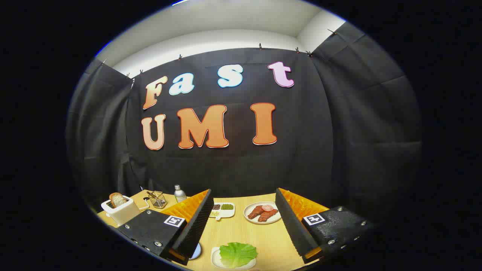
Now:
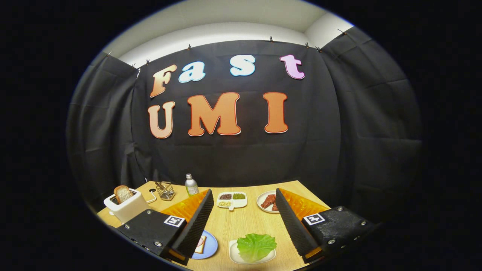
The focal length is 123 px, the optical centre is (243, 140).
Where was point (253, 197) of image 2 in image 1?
[241, 208]
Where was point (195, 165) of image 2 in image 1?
[186, 175]
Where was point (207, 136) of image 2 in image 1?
[196, 148]
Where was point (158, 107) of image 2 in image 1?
[150, 119]
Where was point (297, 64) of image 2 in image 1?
[286, 72]
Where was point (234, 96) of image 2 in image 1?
[221, 109]
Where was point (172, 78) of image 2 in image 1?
[163, 90]
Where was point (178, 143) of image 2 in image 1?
[170, 155]
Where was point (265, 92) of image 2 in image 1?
[253, 103]
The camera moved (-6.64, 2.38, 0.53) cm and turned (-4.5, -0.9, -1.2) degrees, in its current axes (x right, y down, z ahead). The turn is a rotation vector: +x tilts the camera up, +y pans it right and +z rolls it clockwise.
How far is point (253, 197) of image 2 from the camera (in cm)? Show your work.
Match in image 1: (241, 208)
Lens distortion: too large to triangulate
Estimated depth ≈ 62.6 cm
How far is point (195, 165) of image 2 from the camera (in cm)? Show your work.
Match in image 1: (186, 175)
Lens distortion: too large to triangulate
Estimated depth ≈ 83.5 cm
